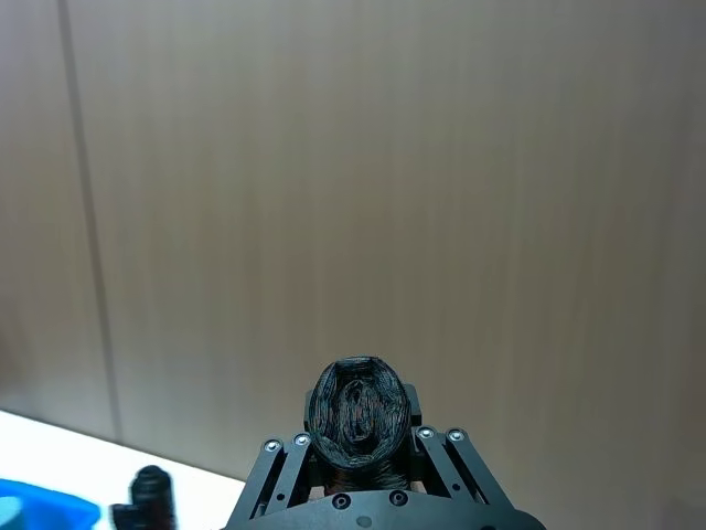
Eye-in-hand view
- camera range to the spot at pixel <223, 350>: 22.6 inches
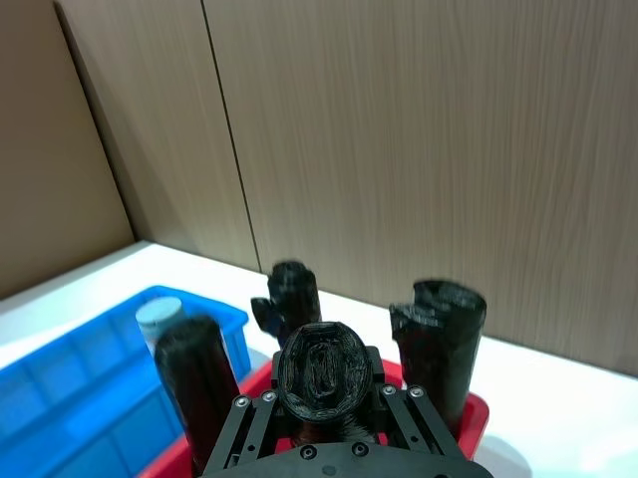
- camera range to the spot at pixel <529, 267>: 15.2 inches
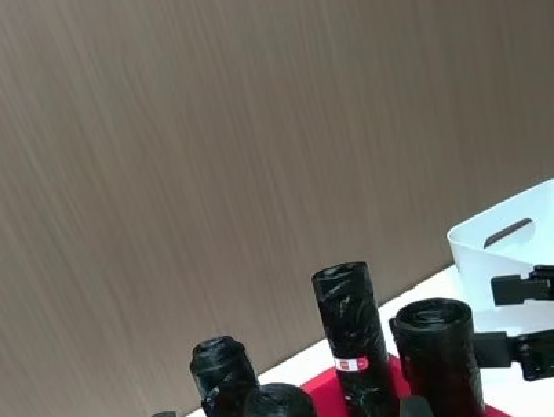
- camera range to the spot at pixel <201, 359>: 14.9 inches
